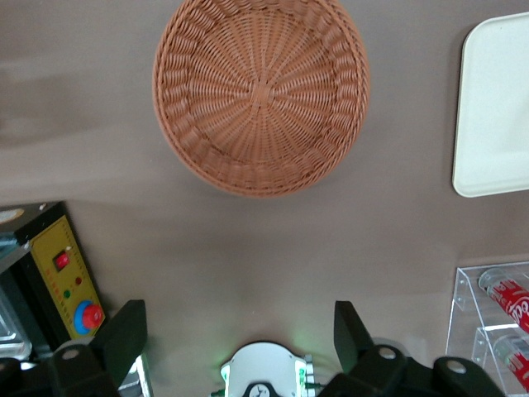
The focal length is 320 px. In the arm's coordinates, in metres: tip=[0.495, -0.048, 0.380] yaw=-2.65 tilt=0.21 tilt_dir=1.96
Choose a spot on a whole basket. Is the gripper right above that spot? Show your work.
Whole basket: pixel (261, 91)
Going straight down, the gripper lands at: (262, 150)
Offset right in the picture ~ -0.001 m
Offset up in the picture ~ 0.088 m
Picture right, in the arm's axes = (cos(yaw), sin(yaw)) = (cos(-2.65), sin(-2.65)) = (-0.882, -0.472)
Picture up, in the arm's axes = (-sin(yaw), cos(yaw)) = (0.472, -0.882)
Move = offset right * picture right + offset up * picture up = -0.001 * (-0.882, -0.472) + 0.088 * (0.472, -0.882) = (0.042, -0.077) m
Goal = tip + move = (0.495, -0.048) + (0.042, -0.077) = (0.537, -0.125) m
Distance to move = sqrt(0.042**2 + (-0.077)**2) = 0.088 m
Lined up (within 0.02 m)? 0.088 >= 0.02, so no
